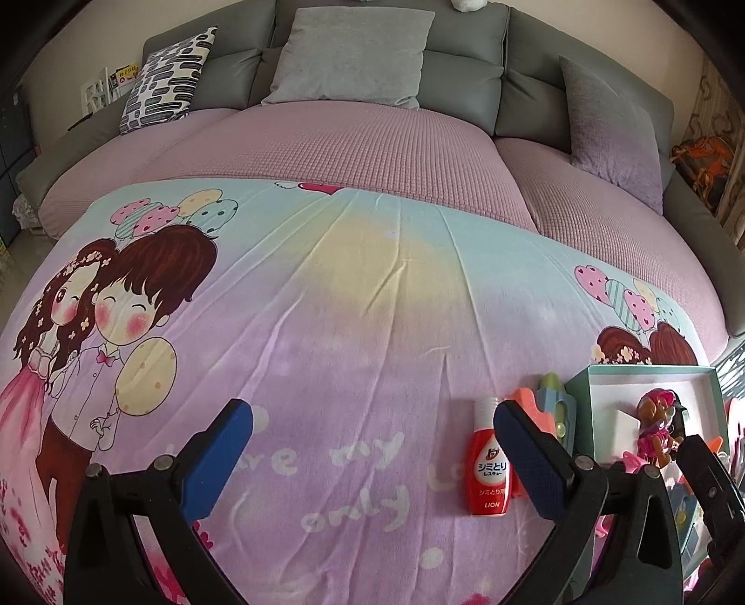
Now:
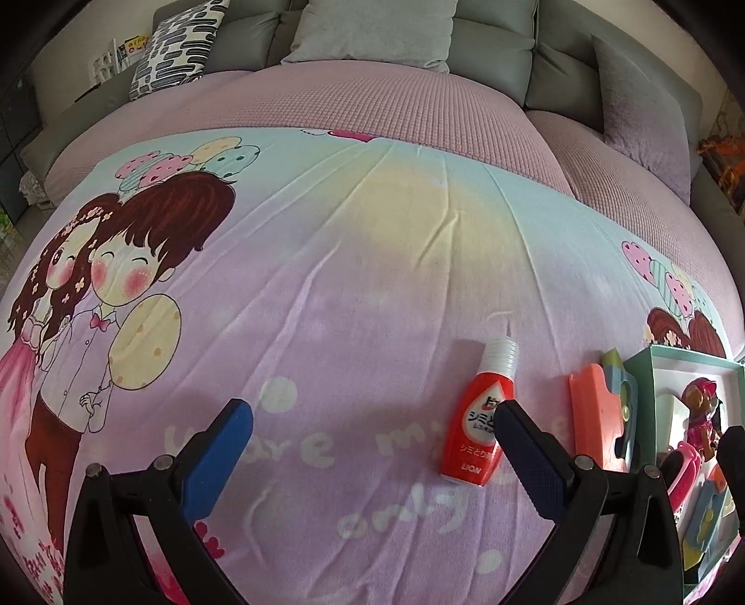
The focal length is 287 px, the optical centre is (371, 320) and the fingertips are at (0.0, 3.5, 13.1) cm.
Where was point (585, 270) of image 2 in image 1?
[528, 302]
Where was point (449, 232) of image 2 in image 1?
[395, 280]
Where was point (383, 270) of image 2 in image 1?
[337, 317]
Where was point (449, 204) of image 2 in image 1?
[399, 253]
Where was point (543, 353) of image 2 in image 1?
[477, 380]
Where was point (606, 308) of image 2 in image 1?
[549, 334]
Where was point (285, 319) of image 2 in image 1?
[258, 359]
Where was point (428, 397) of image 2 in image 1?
[372, 419]
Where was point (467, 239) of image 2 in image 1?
[412, 285]
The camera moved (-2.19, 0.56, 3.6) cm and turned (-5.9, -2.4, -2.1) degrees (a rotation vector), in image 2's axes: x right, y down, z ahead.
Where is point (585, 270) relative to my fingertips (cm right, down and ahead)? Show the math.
Same point in image 1: (528, 302)
Lens distortion: too large to triangulate
Depth by eye: about 17.7 cm
Right of the camera: about 16.8 cm
Down from the camera: about -3.9 cm
Offset = (right, down, depth) - fingertips = (16.8, -3.9, 17.7) - (0.0, 3.5, 13.1) = (16.8, -7.4, 4.6) cm
Would the fingertips close on that exact spot? no
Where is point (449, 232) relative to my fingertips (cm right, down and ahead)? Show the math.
Same point in image 1: (395, 280)
Lens distortion: too large to triangulate
Depth by eye: about 18.0 cm
Right of the camera: about 5.2 cm
Down from the camera: about -5.9 cm
Offset = (right, down, depth) - fingertips = (5.2, -5.9, 18.0) - (0.0, 3.5, 13.1) = (5.2, -9.4, 4.9) cm
Would the fingertips close on that exact spot? no
